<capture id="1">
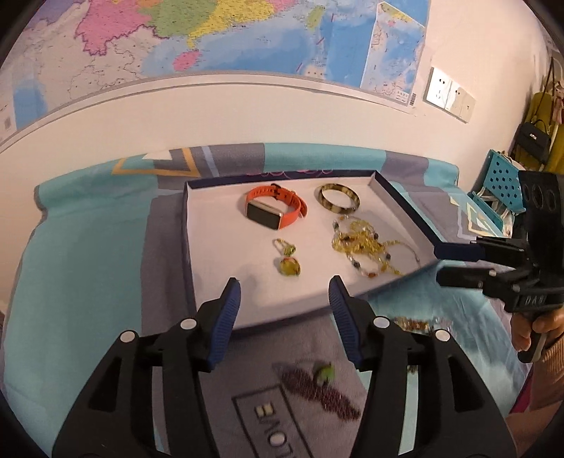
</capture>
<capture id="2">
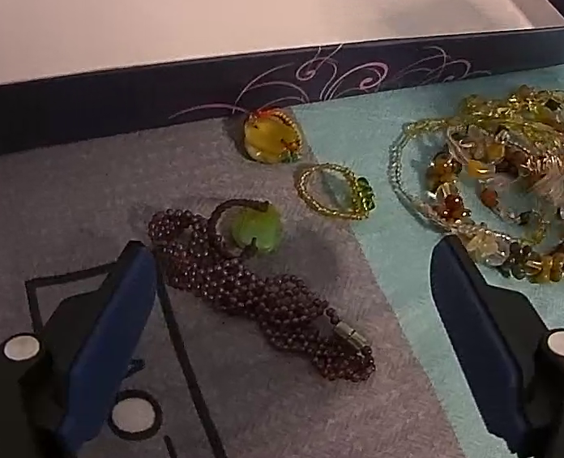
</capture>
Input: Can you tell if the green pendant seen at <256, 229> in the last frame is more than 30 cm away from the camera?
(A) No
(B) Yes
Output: (A) No
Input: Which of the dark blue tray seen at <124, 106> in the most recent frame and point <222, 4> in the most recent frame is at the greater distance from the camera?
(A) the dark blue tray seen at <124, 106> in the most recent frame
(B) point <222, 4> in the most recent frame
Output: (B) point <222, 4> in the most recent frame
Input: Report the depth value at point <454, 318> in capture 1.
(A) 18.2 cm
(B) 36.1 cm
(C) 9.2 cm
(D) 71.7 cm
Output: (A) 18.2 cm
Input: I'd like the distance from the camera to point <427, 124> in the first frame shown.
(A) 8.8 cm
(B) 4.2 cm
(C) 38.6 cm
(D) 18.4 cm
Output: (C) 38.6 cm
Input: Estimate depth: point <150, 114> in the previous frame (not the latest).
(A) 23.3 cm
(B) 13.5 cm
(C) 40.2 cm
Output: (A) 23.3 cm
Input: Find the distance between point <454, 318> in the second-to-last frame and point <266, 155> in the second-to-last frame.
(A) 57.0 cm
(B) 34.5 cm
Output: (B) 34.5 cm
